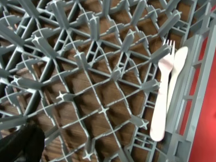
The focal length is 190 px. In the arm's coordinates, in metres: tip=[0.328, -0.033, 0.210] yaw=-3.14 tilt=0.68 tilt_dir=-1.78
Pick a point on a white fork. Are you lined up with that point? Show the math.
White fork: pixel (162, 95)
Where the gripper would land if it went straight down: (108, 114)
Offset right in the image: about 0.080 m
Offset up in the image: about 0.030 m
Image right, in the arm's axes = (cos(yaw), sin(yaw)) = (cos(-3.14), sin(-3.14)) = (-1.000, -0.002)
Image up, in the arm's axes = (-sin(yaw), cos(yaw)) = (0.002, -1.000)
Move = offset right * image right + offset up * image up = 0.080 * (-1.000, -0.002) + 0.030 * (0.002, -1.000) = (-0.080, -0.030) m
Goal = tip + move = (0.328, -0.033) + (-0.080, -0.030) = (0.248, -0.063) m
Length of the move = sqrt((-0.080)^2 + (-0.030)^2) = 0.085 m
Lined up (within 0.02 m)? 0.085 >= 0.02, so no
